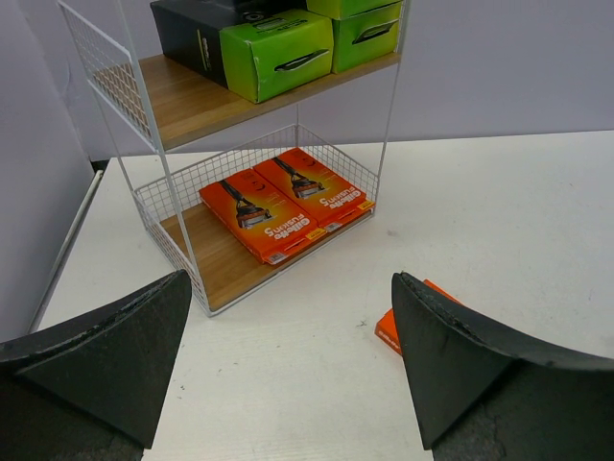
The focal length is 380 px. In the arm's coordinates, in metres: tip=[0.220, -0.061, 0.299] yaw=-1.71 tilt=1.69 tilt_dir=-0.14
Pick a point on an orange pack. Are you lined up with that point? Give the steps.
Orange pack: at (270, 225)
Spot straight below the gripper: below the picture
Gap right in the picture ≈ -0.045 m
Gap up in the picture ≈ 0.300 m
Picture right, in the arm's axes = (cos(yaw), sin(yaw)) = (cos(-1.71), sin(-1.71)) = (-0.139, -0.990)
Picture up, in the arm's axes = (-sin(yaw), cos(yaw)) = (0.990, -0.139)
Move = gap right · picture right + gap up · picture up = -0.045 · (-0.139, -0.990) + 0.300 · (0.990, -0.139) = (0.303, 0.003) m
New position = tip + move = (0.220, -0.061) + (0.303, 0.003) = (0.523, -0.058) m
Distance to move = √(0.303² + 0.003²) = 0.303 m
Lined up (within 0.02 m)? 0.303 ≥ 0.02, so no
